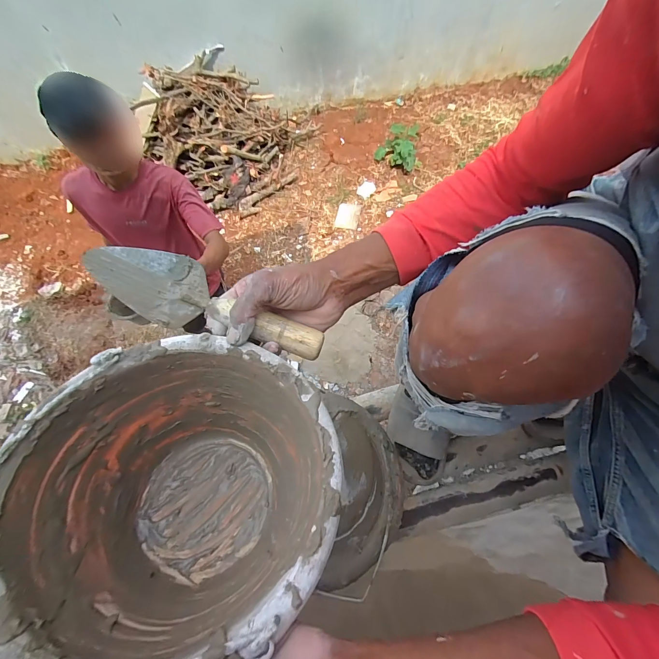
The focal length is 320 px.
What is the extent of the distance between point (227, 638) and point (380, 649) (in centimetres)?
10.0

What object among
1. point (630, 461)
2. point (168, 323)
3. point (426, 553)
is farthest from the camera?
point (426, 553)

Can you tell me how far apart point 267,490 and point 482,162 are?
0.450 meters

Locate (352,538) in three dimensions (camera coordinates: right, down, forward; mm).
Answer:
(34, 301, 457)

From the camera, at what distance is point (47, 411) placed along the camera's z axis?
0.842ft

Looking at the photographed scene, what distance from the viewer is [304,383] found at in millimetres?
306

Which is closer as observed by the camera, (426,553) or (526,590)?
(526,590)

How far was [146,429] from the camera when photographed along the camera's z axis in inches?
13.75

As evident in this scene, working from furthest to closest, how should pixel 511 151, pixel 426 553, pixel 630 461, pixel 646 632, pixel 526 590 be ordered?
pixel 426 553 → pixel 526 590 → pixel 630 461 → pixel 511 151 → pixel 646 632

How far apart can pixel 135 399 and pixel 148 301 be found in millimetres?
112

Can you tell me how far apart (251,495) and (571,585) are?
1078mm

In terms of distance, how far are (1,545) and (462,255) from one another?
16.95 inches

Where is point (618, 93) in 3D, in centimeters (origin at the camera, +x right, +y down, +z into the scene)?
(18.3, -14.9, 20.0)

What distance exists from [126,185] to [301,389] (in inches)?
48.35

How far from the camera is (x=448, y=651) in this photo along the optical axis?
0.666ft

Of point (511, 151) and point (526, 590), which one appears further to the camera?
point (526, 590)

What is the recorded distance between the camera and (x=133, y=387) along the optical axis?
31.0 cm

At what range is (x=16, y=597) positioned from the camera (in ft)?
0.675

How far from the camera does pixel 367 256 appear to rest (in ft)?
1.114

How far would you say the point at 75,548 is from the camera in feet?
0.875

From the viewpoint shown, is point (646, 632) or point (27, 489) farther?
point (27, 489)

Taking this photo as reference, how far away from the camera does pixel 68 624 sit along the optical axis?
0.215 metres

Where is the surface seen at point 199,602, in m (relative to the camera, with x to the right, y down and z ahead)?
(-0.116, 0.243, 0.283)
